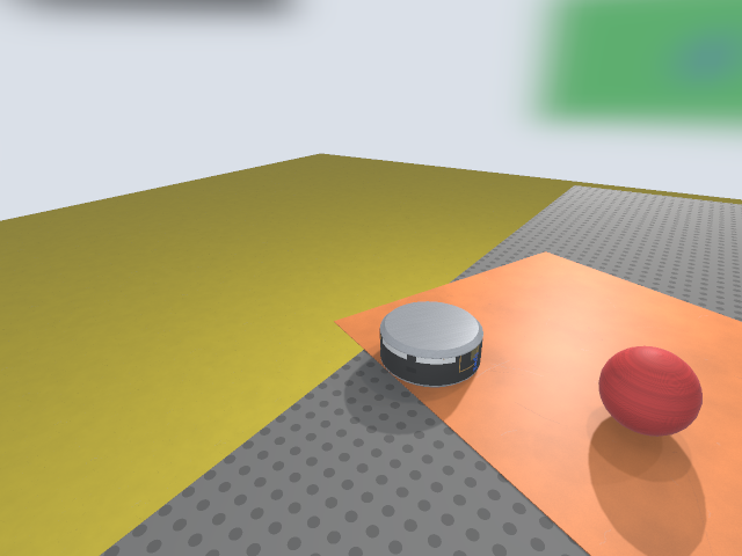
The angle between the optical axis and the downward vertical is 65°.
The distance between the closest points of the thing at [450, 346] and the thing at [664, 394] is 3.3 inches.
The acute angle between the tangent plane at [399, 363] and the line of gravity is 0°.
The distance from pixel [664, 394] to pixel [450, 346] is 5.3 inches.
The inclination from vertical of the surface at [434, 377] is 0°.
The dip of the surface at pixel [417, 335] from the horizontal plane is 0°.
